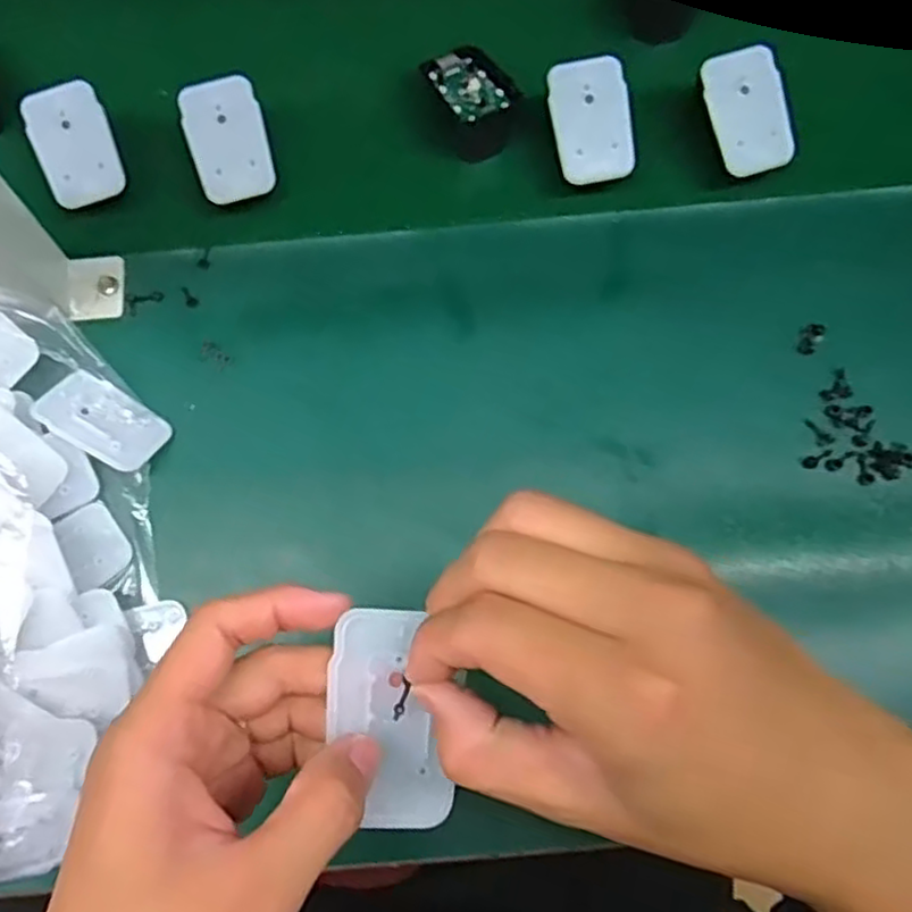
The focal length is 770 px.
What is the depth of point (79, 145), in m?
0.452
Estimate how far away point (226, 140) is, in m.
0.448
